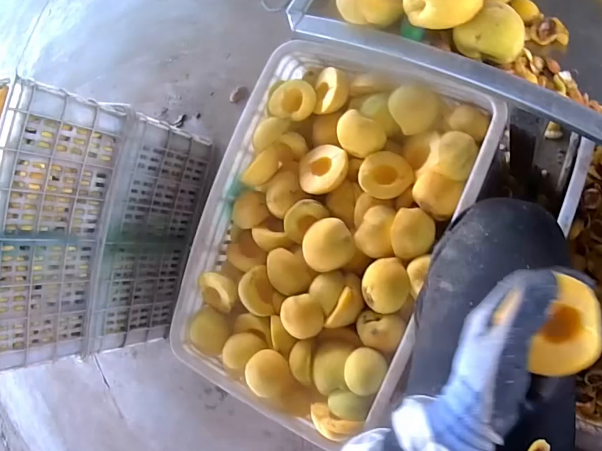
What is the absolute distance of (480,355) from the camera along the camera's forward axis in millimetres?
247

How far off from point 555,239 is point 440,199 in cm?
17.9

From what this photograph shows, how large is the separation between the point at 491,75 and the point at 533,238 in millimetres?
151

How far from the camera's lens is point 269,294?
2.022ft

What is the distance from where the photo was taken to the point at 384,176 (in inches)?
21.45

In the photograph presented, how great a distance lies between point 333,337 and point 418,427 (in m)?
0.32

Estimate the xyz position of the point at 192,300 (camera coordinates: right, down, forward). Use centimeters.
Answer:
(-17.5, 11.3, 65.8)

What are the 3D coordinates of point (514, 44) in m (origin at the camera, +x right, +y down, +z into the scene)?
(0.175, -0.166, 0.317)

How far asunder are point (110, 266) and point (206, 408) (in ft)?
1.41

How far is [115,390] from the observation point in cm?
109.8

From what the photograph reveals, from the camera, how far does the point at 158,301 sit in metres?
0.95

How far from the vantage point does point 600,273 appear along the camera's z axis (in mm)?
484

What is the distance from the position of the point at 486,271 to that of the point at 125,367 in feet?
3.44

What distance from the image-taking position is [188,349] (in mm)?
651

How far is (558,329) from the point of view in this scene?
0.24 metres

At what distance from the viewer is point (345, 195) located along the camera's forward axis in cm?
60.1

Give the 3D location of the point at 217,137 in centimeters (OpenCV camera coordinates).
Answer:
(-20.2, -21.1, 99.6)

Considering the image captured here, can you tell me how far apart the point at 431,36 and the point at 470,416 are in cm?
33.6
